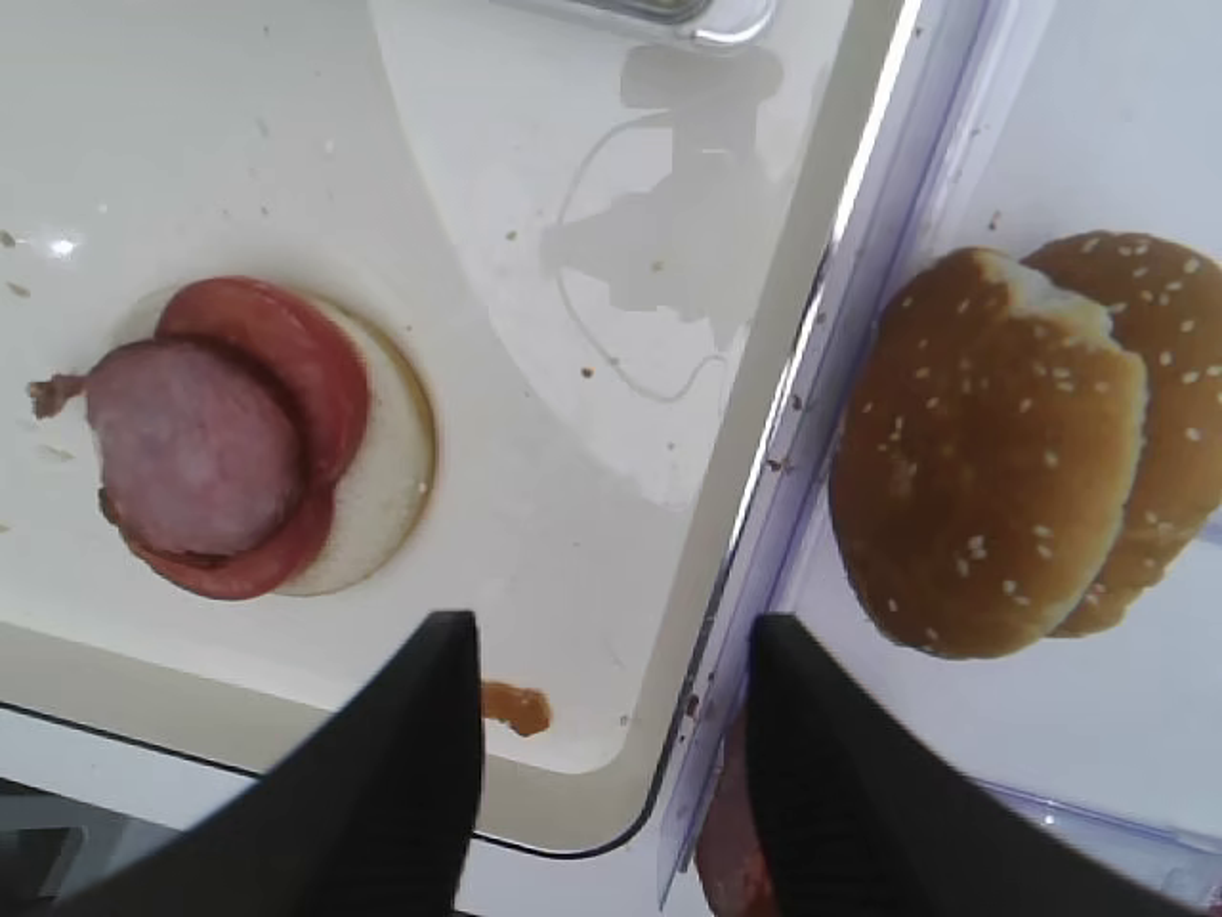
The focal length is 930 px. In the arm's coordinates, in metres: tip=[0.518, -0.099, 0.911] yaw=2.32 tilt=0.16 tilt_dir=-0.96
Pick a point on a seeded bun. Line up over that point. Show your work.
Seeded bun: pixel (986, 467)
Going straight down, the gripper lands at: (693, 374)
Error right in the picture ≈ 0.056 m
Error up in the picture ≈ 0.009 m, after correcting for the viewing angle (in raw pixels, the point is below the landing spot)
Picture right, in the arm's axes = (cos(yaw), sin(yaw)) = (cos(2.32), sin(2.32)) = (-0.681, 0.732)
Picture up, in the arm's axes = (-sin(yaw), cos(yaw)) = (-0.732, -0.681)
Move = error right * picture right + error up * picture up = 0.056 * (-0.681, 0.732) + 0.009 * (-0.732, -0.681) = (-0.045, 0.035) m
New position = tip + move = (0.518, -0.099) + (-0.045, 0.035) = (0.473, -0.064) m
Length of the move = sqrt((-0.045)^2 + 0.035^2) = 0.057 m
Lined up before moving (within 0.02 m)? 0.057 >= 0.02, so no
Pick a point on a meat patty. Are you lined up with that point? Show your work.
Meat patty: pixel (197, 434)
Going straight down, the gripper lands at: (693, 374)
Error right in the picture ≈ -0.117 m
Error up in the picture ≈ -0.010 m
Picture right, in the arm's axes = (cos(yaw), sin(yaw)) = (cos(2.32), sin(2.32)) = (-0.681, 0.732)
Picture up, in the arm's axes = (-sin(yaw), cos(yaw)) = (-0.732, -0.681)
Move = error right * picture right + error up * picture up = -0.117 * (-0.681, 0.732) + (-0.010) * (-0.732, -0.681) = (0.087, -0.079) m
New position = tip + move = (0.518, -0.099) + (0.087, -0.079) = (0.605, -0.178) m
Length of the move = sqrt(0.087^2 + (-0.079)^2) = 0.118 m
Lined up (within 0.02 m)? 0.118 >= 0.02, so no
